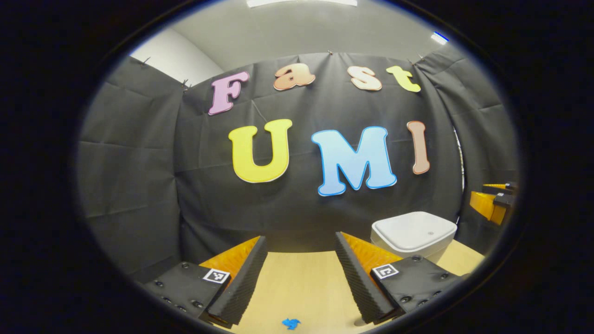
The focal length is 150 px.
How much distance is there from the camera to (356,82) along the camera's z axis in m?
0.667

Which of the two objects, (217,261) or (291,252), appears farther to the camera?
(291,252)

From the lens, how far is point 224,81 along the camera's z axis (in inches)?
30.97

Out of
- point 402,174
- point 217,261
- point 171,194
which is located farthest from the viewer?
point 171,194

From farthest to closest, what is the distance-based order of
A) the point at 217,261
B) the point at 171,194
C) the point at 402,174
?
the point at 171,194 → the point at 402,174 → the point at 217,261

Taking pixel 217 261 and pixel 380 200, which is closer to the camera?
pixel 217 261

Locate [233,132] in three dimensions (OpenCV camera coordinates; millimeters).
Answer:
(-339, -232, 728)

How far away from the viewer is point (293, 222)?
673 millimetres

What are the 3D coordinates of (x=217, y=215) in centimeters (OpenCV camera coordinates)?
(-44.1, 28.8, 71.5)

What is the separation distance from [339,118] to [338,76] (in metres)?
0.348

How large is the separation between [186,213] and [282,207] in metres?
0.647

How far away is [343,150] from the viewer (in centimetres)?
63.7

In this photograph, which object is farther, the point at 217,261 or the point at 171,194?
the point at 171,194

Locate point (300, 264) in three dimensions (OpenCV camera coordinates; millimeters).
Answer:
(23, 511, 580)

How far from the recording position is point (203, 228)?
71.8 centimetres

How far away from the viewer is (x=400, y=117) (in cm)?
61.1

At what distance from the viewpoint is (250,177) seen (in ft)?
2.284

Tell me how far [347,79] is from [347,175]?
644 mm

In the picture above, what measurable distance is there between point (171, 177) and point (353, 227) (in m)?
1.136

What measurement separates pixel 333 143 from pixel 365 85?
0.482 metres

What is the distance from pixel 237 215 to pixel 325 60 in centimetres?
121.7

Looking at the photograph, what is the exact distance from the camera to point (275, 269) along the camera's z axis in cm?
55.1

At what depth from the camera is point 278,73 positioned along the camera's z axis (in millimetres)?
754
